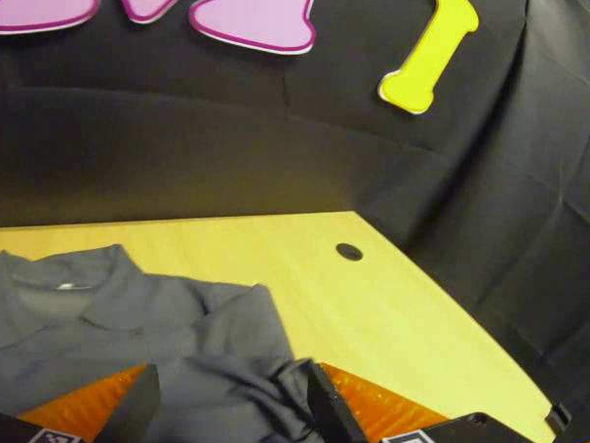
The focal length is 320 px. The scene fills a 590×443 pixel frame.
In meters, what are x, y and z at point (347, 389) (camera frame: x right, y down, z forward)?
(0.026, 0.080, 0.114)

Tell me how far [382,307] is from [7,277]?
543 millimetres

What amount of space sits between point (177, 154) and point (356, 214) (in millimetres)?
473

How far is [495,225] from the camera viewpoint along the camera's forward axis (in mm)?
653

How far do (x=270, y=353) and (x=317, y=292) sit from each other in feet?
0.560

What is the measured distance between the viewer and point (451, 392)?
0.346 m

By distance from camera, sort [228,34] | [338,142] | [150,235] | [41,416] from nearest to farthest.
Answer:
[41,416]
[228,34]
[150,235]
[338,142]

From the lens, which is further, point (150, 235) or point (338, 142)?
point (338, 142)

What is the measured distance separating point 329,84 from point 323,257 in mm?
321

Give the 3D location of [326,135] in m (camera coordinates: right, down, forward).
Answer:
(0.053, -0.153, 0.474)

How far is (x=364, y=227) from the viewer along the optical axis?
695mm

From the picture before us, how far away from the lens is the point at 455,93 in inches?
20.07

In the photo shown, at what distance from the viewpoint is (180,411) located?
8.39 inches

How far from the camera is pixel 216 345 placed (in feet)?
0.964

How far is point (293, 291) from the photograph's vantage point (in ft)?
1.455

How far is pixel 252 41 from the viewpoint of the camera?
0.294m

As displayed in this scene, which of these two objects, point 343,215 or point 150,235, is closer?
point 150,235
